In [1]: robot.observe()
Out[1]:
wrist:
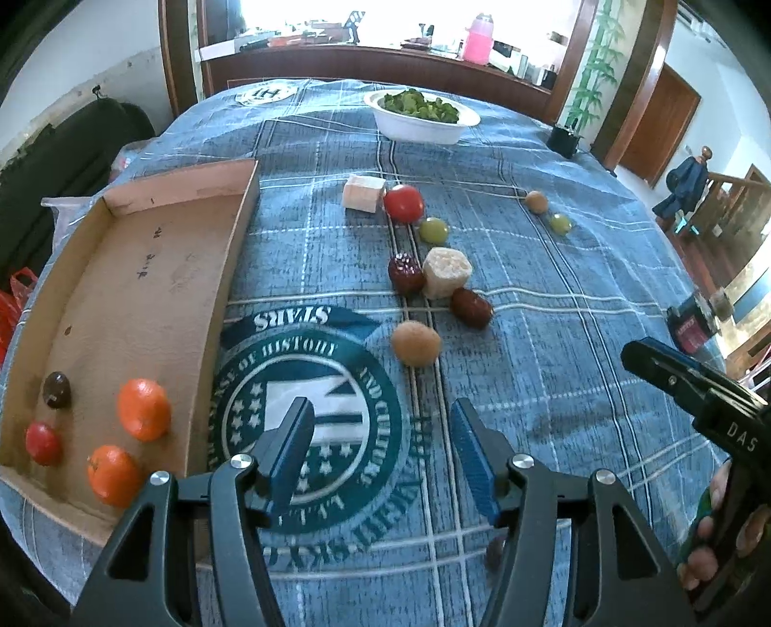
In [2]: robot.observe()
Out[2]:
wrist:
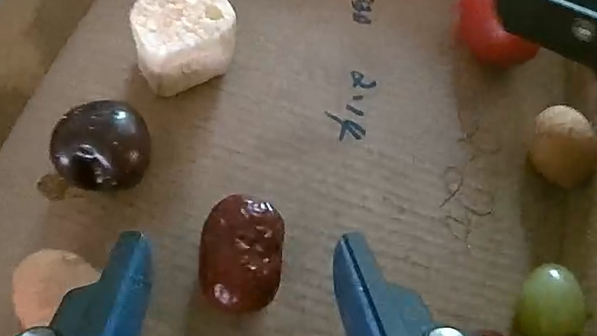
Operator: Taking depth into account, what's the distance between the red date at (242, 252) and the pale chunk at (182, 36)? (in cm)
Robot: Roughly 6.2cm.
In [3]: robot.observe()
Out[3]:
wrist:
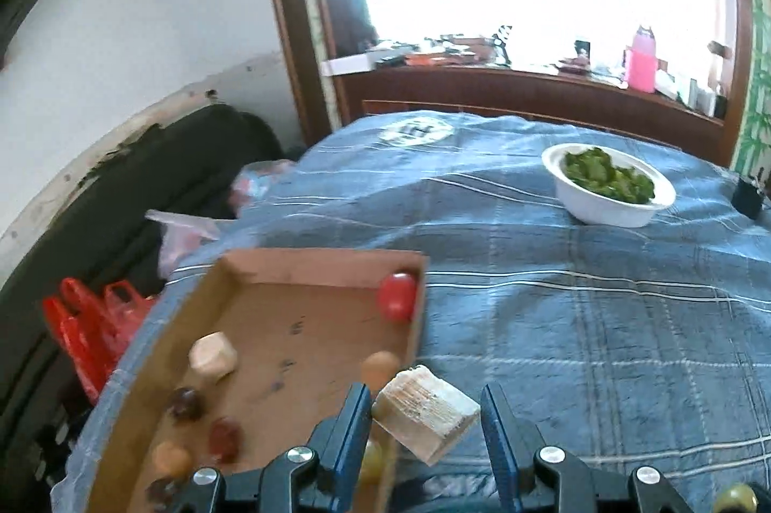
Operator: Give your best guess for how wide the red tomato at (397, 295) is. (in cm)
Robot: That'd be about 2.9cm.
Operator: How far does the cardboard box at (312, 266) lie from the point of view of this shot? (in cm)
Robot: That's 26.2cm.
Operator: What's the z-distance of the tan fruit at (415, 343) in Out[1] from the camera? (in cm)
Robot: It's 15.8cm away.
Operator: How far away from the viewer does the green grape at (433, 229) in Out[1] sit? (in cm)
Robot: The green grape at (433, 229) in Out[1] sits about 21.9cm away.
